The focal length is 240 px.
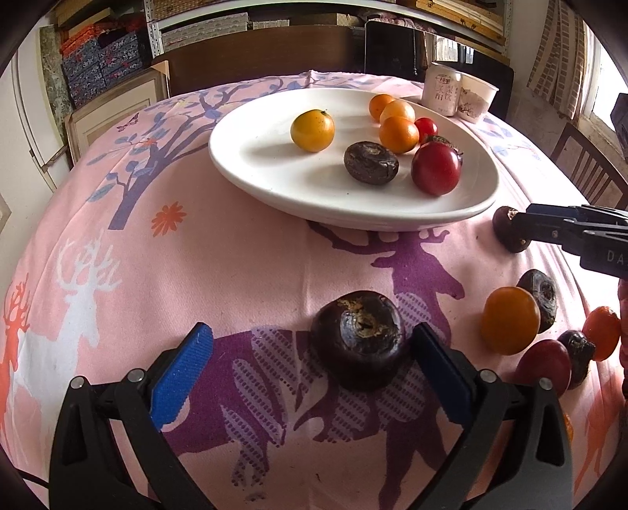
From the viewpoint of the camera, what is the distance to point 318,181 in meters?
0.17

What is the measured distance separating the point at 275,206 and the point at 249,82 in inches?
17.33

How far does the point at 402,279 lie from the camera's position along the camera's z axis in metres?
0.13

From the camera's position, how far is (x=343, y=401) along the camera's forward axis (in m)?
0.10

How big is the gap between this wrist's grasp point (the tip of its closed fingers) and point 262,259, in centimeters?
4.5

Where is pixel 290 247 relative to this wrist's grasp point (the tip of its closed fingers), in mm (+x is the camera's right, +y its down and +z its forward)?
(-12, -41, 15)

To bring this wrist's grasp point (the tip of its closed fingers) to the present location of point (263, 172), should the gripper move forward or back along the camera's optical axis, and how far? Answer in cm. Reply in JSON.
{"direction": "forward", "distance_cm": 4.8}

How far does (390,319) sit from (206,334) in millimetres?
85

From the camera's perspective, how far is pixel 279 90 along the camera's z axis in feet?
1.12

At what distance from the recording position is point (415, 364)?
104 millimetres

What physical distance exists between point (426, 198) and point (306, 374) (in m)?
0.14

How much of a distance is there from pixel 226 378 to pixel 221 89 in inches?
19.10

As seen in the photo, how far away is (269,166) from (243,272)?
9.6 cm

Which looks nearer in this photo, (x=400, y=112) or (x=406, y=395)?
(x=406, y=395)

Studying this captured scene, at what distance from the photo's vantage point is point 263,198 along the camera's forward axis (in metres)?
0.12

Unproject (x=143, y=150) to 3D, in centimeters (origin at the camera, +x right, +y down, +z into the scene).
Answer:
(-22.5, -14.5, 24.4)

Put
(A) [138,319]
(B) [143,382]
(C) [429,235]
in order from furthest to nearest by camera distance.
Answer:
(C) [429,235], (A) [138,319], (B) [143,382]

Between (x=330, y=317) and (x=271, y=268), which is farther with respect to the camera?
(x=271, y=268)

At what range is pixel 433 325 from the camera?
0.378 ft

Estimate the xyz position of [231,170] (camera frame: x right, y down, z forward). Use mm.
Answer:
(-47, -52, 130)

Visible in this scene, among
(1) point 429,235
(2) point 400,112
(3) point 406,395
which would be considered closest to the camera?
(3) point 406,395

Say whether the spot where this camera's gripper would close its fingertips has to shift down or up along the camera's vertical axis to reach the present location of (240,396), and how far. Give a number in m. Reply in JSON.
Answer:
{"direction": "down", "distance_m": 0.030}

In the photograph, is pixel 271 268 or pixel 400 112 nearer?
pixel 271 268

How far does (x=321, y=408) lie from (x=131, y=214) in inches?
8.22

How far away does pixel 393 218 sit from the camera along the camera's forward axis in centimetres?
10.7

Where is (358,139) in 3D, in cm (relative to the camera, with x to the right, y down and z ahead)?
(4.8, -12.0, 22.0)

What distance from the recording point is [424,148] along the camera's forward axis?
0.486 feet
